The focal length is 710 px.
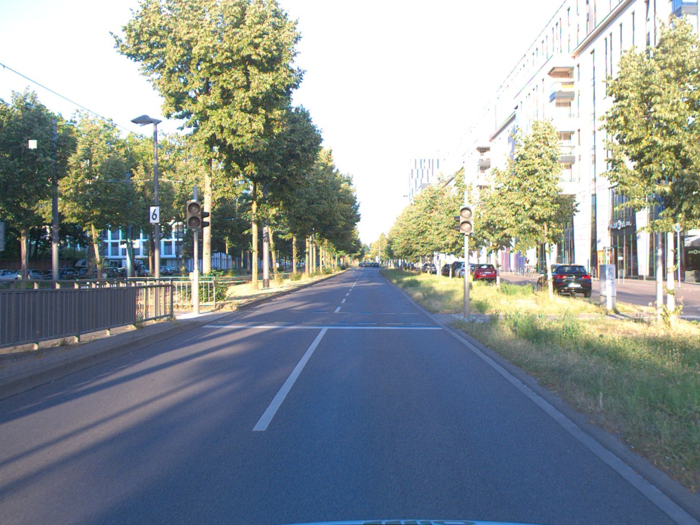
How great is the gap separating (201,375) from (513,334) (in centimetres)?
697

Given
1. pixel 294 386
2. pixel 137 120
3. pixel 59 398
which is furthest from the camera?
pixel 137 120

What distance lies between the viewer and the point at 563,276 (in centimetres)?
2993

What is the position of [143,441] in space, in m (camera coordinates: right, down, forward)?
(-1.79, 1.47, 6.21)

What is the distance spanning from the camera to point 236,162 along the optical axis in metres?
26.6

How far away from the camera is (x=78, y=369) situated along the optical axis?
32.6 feet

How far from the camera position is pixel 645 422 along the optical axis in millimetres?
6237

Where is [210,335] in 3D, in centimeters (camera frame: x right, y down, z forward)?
(-298, 149, 1525)

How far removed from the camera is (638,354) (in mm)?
10414

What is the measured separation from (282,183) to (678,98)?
78.8 feet

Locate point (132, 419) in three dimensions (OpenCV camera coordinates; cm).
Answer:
(-212, 146, 700)

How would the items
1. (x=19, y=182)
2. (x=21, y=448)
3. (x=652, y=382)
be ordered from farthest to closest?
(x=19, y=182) > (x=652, y=382) > (x=21, y=448)

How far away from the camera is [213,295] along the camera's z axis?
24006 millimetres

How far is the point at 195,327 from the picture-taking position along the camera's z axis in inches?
651

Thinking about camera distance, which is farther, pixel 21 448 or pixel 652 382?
pixel 652 382

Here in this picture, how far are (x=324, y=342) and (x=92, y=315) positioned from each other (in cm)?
423

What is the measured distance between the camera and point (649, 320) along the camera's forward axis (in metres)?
17.1

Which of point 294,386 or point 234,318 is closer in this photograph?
point 294,386

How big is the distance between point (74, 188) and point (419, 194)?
39267 millimetres

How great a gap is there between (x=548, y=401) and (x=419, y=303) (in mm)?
20189

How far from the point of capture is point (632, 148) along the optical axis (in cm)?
1448

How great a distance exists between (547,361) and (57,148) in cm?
3223

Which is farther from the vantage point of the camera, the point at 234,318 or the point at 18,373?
the point at 234,318
